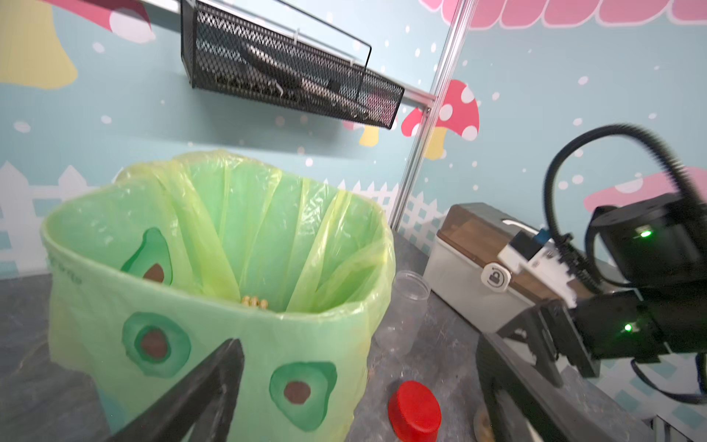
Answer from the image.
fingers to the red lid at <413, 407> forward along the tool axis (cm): 12.7
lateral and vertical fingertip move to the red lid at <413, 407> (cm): 7.7 right, then 28.4 down
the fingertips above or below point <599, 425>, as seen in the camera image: above
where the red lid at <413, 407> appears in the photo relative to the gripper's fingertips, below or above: below
